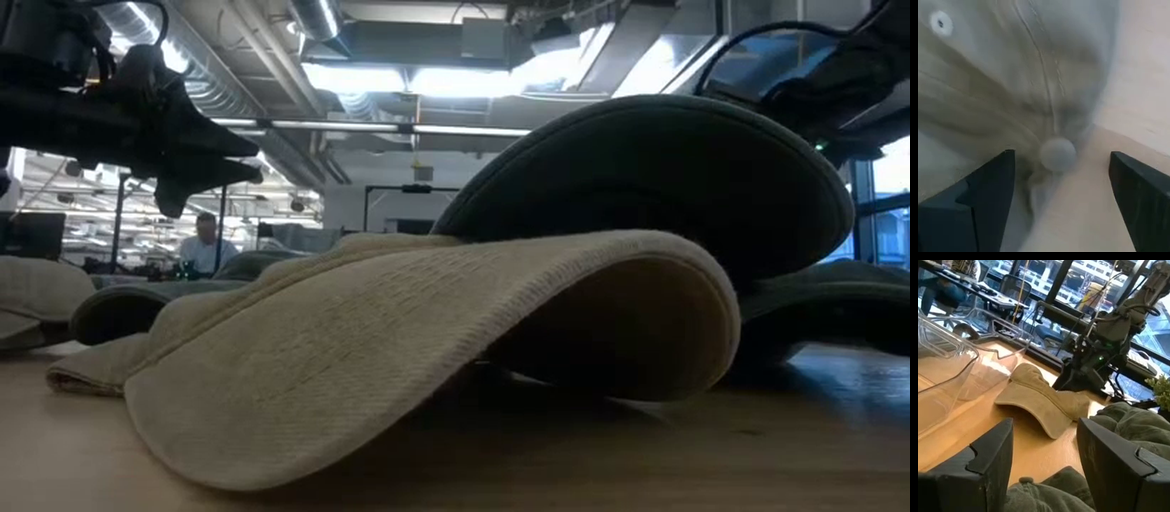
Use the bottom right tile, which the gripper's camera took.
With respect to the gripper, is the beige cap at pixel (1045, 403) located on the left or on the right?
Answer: right
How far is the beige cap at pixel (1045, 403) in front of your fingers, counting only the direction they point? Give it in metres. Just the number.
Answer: 0.289
